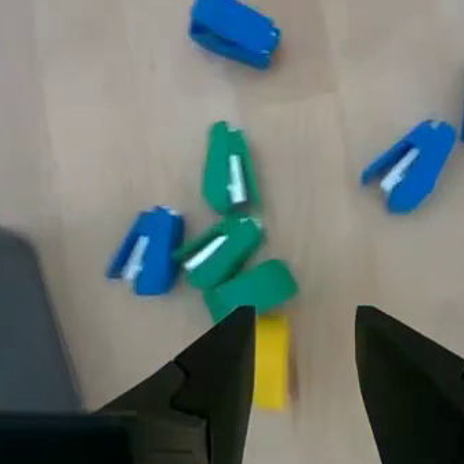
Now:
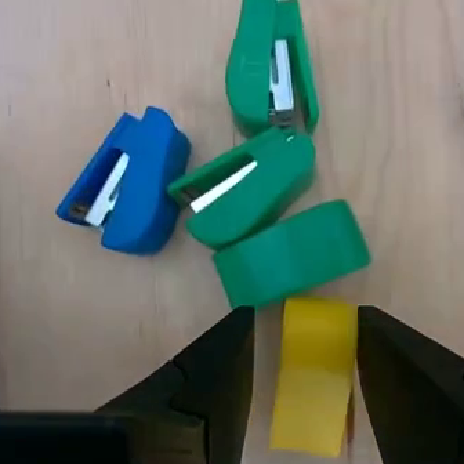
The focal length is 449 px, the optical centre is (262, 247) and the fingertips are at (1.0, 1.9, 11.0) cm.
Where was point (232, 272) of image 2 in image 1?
[215, 305]
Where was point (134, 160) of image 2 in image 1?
[151, 239]
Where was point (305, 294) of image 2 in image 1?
[265, 315]
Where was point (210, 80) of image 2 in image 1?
[194, 177]
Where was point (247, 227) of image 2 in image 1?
[222, 276]
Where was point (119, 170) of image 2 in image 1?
[142, 246]
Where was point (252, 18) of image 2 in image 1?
[214, 144]
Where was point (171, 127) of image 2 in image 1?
[172, 216]
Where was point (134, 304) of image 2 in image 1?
[159, 330]
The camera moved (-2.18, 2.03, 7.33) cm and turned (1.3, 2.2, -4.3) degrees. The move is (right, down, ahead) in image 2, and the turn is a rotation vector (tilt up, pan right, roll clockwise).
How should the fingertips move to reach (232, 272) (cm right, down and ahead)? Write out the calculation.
In image 1: (215, 305)
Lens distortion: small
Without the rotation = (215, 305) rotated by (-1.3, -2.2, 4.3) degrees = (193, 311)
Disparity in x = 193 - 232 = -39 px
Pixels from centre = 193 - 262 = -69 px
Depth = (focal length * move right - pixels from centre * move ahead) / disparity = (449 * (-2.18) - (-69) * 7.33) / (-39) = (-978.82 - (-505.77)) / (-39) = -473.05 / (-39) = 12.1 cm
Right of the camera = (x - centre x) * depth / focal length = (232 - 262) * 12.1 / 449 = -0.8 cm
Down from the camera = (y - centre y) * depth / focal length = (272 - 247) * 12.1 / 449 = 0.7 cm
From the fingertips = (right, down, depth) - fingertips = (-0.8, 0.7, 12.1) - (1.0, 1.9, 11.0) = (-1.8, -1.2, 1.1) cm
Would closing now pinch that exact spot? maybe
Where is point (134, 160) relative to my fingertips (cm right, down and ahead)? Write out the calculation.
In image 1: (151, 239)
Lens distortion: small
Without the rotation = (151, 239) rotated by (-1.3, -2.2, 4.3) degrees = (133, 240)
Disparity in y = 240 - 160 = 80 px
Pixels from centre = 240 - 247 = -7 px
Depth = (focal length * move down - pixels from centre * move ahead) / disparity = (449 * 2.03 - (-7) * 7.33) / 80 = (911.47 - (-51.31)) / 80 = 962.78 / 80 = 12.0 cm
Right of the camera = (x - centre x) * depth / focal length = (134 - 262) * 12.0 / 449 = -3.4 cm
Down from the camera = (y - centre y) * depth / focal length = (160 - 247) * 12.0 / 449 = -2.3 cm
From the fingertips = (right, down, depth) - fingertips = (-3.4, -2.3, 12.0) - (1.0, 1.9, 11.0) = (-4.4, -4.2, 1.0) cm
Would closing now pinch that exact spot? no
